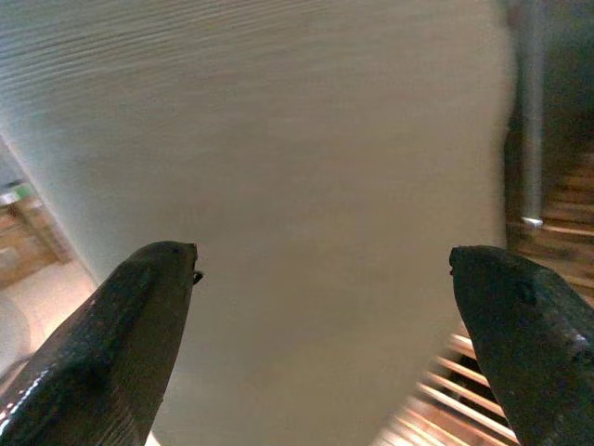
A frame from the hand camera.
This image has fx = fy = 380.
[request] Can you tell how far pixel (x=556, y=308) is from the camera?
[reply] around 64 millimetres
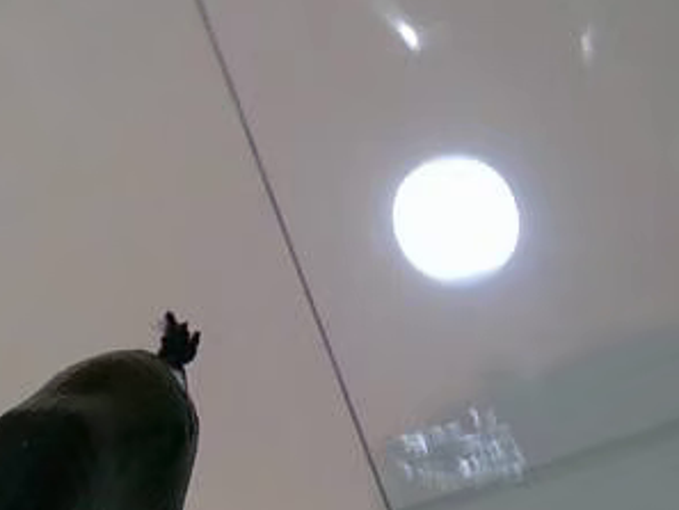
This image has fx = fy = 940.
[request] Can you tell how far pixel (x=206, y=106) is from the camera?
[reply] around 767 millimetres
